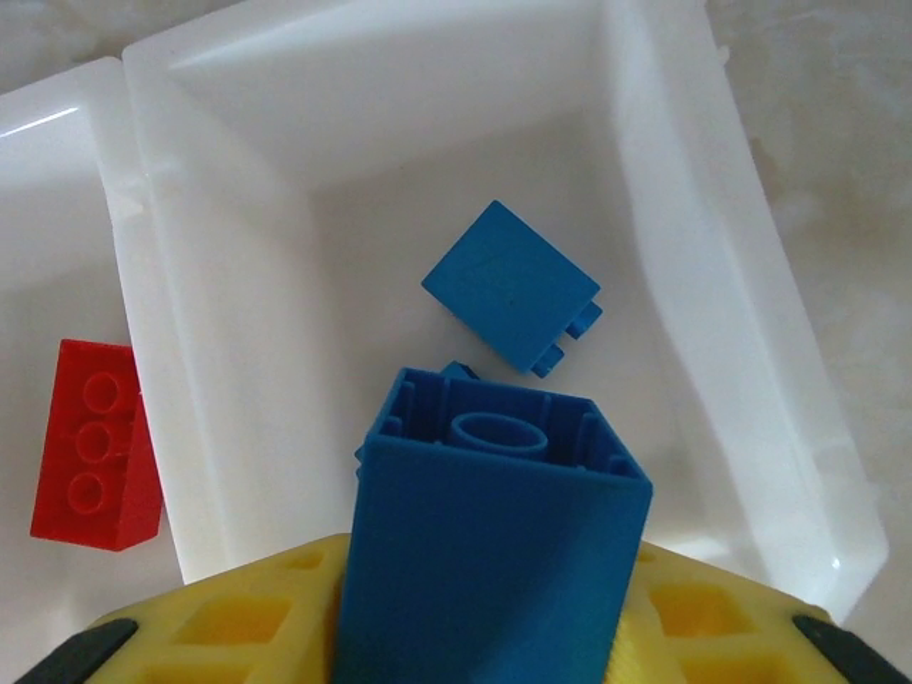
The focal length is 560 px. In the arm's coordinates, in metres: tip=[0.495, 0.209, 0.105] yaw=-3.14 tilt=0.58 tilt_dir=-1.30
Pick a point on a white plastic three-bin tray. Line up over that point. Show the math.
White plastic three-bin tray: pixel (280, 160)
Where the gripper would land: (460, 559)
Error right in the image ≈ -0.062 m
Error up in the image ≈ 0.098 m
Image right, in the arm's axes = (cos(yaw), sin(yaw)) = (cos(-3.14), sin(-3.14)) = (-1.000, -0.002)
Image up, in the arm's axes = (-sin(yaw), cos(yaw)) = (0.002, -1.000)
Move = error right × image right + error up × image up = -0.062 × (-1.000, -0.002) + 0.098 × (0.002, -1.000) = (0.062, -0.098) m
Target = tip + move = (0.495, 0.209) + (0.062, -0.098) = (0.557, 0.111) m
Length of the move = √(0.062² + (-0.098)²) = 0.116 m
Lined up before moving (within 0.02 m)? 0.116 ≥ 0.02, so no
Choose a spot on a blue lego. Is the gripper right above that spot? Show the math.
Blue lego: pixel (502, 506)
Where the gripper would land: (460, 559)
Error right in the image ≈ 0.010 m
Error up in the image ≈ 0.014 m
Image right, in the arm's axes = (cos(yaw), sin(yaw)) = (cos(-3.14), sin(-3.14)) = (-1.000, -0.002)
Image up, in the arm's axes = (-sin(yaw), cos(yaw)) = (0.002, -1.000)
Move = error right × image right + error up × image up = 0.010 × (-1.000, -0.002) + 0.014 × (0.002, -1.000) = (-0.010, -0.014) m
Target = tip + move = (0.495, 0.209) + (-0.010, -0.014) = (0.485, 0.195) m
Length of the move = √((-0.010)² + (-0.014)²) = 0.017 m
Lined up (within 0.02 m)? 0.017 < 0.02, so yes
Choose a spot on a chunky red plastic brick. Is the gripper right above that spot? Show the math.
Chunky red plastic brick: pixel (100, 490)
Where the gripper would land: (460, 559)
Error right in the image ≈ -0.126 m
Error up in the image ≈ -0.002 m
Image right, in the arm's axes = (cos(yaw), sin(yaw)) = (cos(-3.14), sin(-3.14)) = (-1.000, -0.002)
Image up, in the arm's axes = (-sin(yaw), cos(yaw)) = (0.002, -1.000)
Move = error right × image right + error up × image up = -0.126 × (-1.000, -0.002) + (-0.002) × (0.002, -1.000) = (0.126, 0.002) m
Target = tip + move = (0.495, 0.209) + (0.126, 0.002) = (0.621, 0.211) m
Length of the move = √(0.126² + 0.002²) = 0.126 m
Lined up (within 0.02 m)? 0.126 ≥ 0.02, so no
